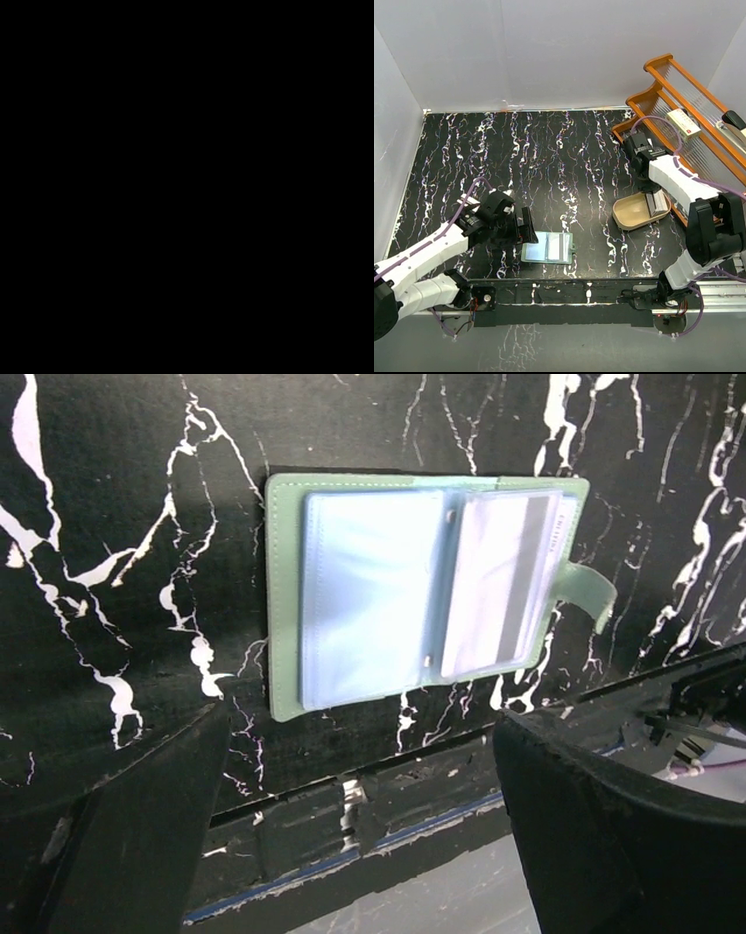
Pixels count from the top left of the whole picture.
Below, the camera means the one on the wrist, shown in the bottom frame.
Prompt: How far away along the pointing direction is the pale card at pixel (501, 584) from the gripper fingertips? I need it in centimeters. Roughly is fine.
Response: 9

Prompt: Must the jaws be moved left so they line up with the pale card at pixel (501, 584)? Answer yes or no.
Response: No

